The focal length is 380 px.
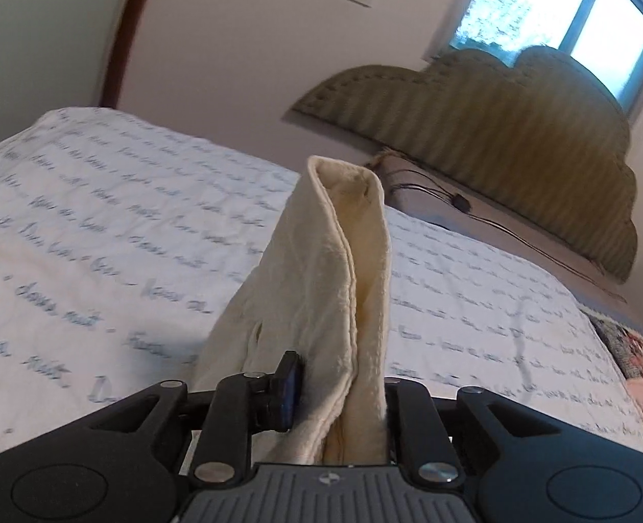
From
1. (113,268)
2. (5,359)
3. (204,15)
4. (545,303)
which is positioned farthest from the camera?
(204,15)

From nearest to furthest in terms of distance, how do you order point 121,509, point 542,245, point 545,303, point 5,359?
1. point 121,509
2. point 5,359
3. point 545,303
4. point 542,245

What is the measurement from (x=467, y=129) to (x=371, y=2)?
2.084ft

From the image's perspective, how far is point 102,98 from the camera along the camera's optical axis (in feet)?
4.300

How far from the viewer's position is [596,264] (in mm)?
1778

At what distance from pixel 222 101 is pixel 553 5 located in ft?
5.011

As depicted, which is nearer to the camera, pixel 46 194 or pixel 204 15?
pixel 46 194

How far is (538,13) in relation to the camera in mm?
1219

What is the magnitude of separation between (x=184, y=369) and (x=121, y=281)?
11.8 centimetres

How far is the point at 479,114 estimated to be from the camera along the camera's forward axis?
1.377m

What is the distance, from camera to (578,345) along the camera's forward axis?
664 mm

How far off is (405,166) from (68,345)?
1.257m

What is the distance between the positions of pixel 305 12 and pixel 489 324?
1268 mm

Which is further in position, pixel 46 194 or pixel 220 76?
pixel 220 76

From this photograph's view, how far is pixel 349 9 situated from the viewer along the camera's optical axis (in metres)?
1.219

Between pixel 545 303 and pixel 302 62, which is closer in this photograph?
pixel 545 303

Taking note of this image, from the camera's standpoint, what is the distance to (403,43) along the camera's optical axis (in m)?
1.288

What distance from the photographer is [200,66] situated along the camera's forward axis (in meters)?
1.320

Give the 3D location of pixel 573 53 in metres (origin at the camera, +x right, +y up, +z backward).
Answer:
(1.153, 0.976, -1.291)

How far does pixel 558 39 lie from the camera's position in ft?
4.168

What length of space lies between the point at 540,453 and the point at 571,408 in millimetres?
589

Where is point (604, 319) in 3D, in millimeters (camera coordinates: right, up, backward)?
(959, -186, -1029)

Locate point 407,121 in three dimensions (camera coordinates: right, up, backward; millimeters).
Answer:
(336, 551, -1409)
